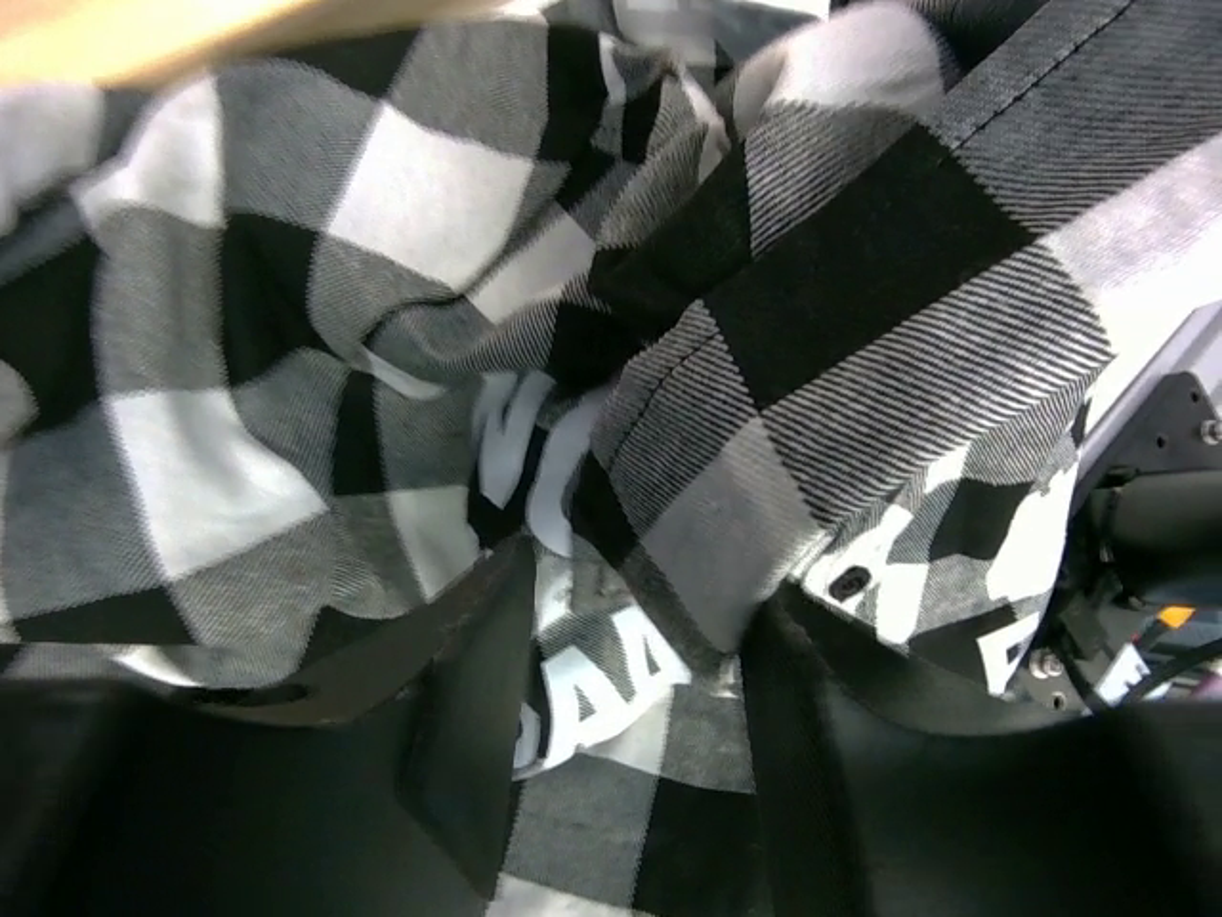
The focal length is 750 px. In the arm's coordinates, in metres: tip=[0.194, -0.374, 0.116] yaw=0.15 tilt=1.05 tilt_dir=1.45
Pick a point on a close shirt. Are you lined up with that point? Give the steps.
Close shirt: at (802, 327)
Going straight down, the gripper lands at: (625, 555)
Error right in the image ≈ 0.013 m
Error up in the image ≈ 0.038 m
Image right, in the arm's axes = (cos(yaw), sin(yaw)) = (cos(0.15), sin(0.15)) = (0.989, 0.149)
Image up, in the arm's axes = (-sin(yaw), cos(yaw)) = (-0.149, 0.989)
Move = error right × image right + error up × image up = 0.013 × (0.989, 0.149) + 0.038 × (-0.149, 0.989) = (0.007, 0.040) m
Target = tip + move = (0.194, -0.374) + (0.007, 0.040) = (0.201, -0.334) m
Distance to move = √(0.007² + 0.040²) = 0.041 m
Lined up (within 0.02 m)? 0.041 ≥ 0.02, so no
